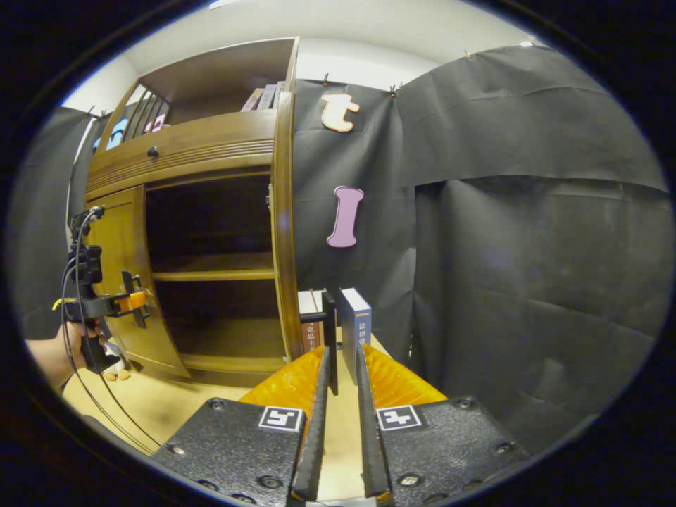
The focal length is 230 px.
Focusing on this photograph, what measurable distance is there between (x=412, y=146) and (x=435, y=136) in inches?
7.63

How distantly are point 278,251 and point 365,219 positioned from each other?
1016mm

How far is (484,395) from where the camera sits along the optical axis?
1.887 ft

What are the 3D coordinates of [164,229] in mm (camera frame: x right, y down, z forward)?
(-657, -109, 664)

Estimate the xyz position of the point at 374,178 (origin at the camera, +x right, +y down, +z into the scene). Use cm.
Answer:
(18.6, -44.0, 109.7)

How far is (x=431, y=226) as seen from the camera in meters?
1.002

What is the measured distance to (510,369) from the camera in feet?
1.642

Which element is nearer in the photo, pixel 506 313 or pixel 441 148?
pixel 506 313

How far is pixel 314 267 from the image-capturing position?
44.11 inches

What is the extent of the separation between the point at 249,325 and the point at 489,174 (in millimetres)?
1028

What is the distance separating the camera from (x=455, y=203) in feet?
2.514

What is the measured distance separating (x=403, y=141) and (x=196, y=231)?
114.1cm

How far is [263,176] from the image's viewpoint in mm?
431

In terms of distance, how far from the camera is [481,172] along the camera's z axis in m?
0.607

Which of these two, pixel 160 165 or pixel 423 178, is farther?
pixel 423 178

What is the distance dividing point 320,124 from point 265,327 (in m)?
1.099

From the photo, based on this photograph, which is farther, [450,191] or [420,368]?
[420,368]

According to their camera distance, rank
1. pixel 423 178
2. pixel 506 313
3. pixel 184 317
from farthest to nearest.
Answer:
pixel 423 178 > pixel 184 317 > pixel 506 313

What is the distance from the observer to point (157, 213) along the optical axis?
638 mm

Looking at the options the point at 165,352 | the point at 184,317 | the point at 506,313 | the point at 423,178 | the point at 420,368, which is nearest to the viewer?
the point at 165,352

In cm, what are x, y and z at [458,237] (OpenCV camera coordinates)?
(46.2, -7.2, 77.9)

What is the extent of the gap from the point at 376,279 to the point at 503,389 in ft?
2.945

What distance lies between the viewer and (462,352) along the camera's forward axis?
74.9cm
